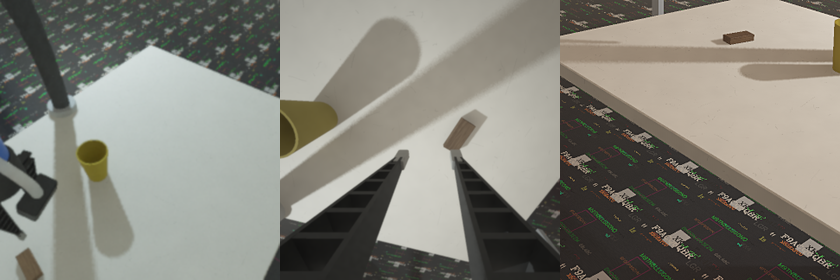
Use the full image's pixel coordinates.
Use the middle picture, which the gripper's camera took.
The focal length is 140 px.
- What depth would a depth sensor at the camera report for the block located at (459, 135)? Roughly is fine.
- 25 cm
- Tell me the distance between the block located at (459, 135) and the spot at (408, 101). Roughly is fine.
- 11 cm
- Camera-to-spot at (432, 237) range? Roughly is fine.
- 36 cm
- Find out if the spot at (408, 101) is farther than 60 cm from the camera
Answer yes or no.
- no
- Which of the spot at (357, 129) and the spot at (400, 80) is at the front, depth-wise?
- the spot at (400, 80)
- Range to the spot at (434, 35)? Roughly is fine.
- 21 cm
- Report the depth value at the spot at (405, 133). Roughly is fine.
- 27 cm
- Camera-to-spot at (516, 6) range? Roughly is fine.
- 19 cm
